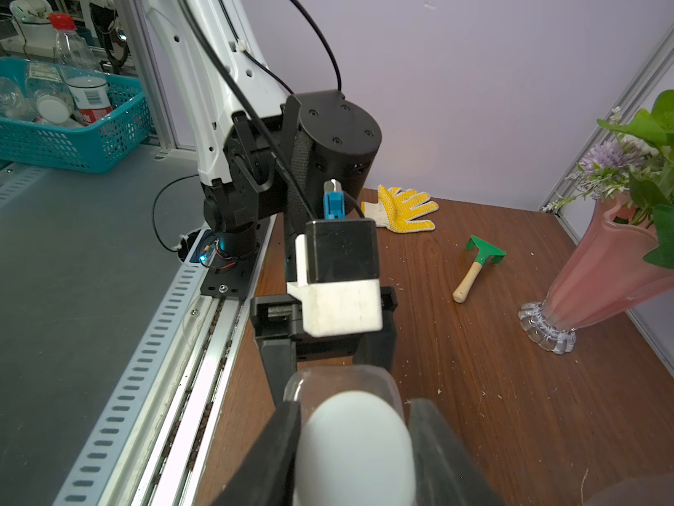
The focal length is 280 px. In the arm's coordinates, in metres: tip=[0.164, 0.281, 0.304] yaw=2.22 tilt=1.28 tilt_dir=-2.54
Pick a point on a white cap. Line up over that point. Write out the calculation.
White cap: at (357, 455)
Going straight down, the gripper lands at: (344, 417)
Offset right in the picture ≈ 0.001 m
Offset up in the picture ≈ -0.014 m
Picture right, in the arm's axes = (cos(yaw), sin(yaw)) = (cos(2.22), sin(2.22)) = (-0.605, 0.797)
Picture up, in the arm's axes = (-sin(yaw), cos(yaw)) = (-0.797, -0.605)
Move = offset right · picture right + offset up · picture up = 0.001 · (-0.605, 0.797) + (-0.014) · (-0.797, -0.605) = (0.011, 0.009) m
Goal = tip + move = (0.164, 0.281) + (0.011, 0.009) = (0.175, 0.290) m
Length of the move = √(0.011² + 0.009²) = 0.014 m
Lined up before moving (within 0.02 m)? 0.014 < 0.02, so yes
